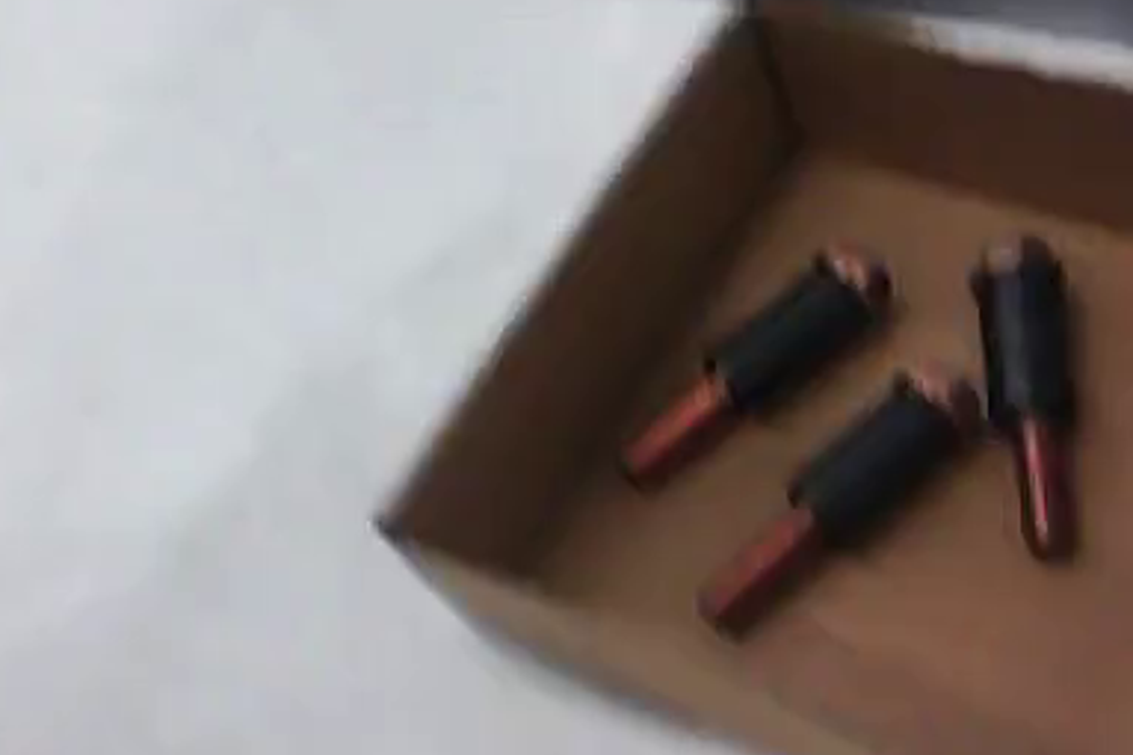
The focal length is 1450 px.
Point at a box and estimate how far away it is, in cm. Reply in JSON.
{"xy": [581, 300], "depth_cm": 37.8}
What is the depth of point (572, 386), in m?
0.385
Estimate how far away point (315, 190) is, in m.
0.540
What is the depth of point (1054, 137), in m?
0.373
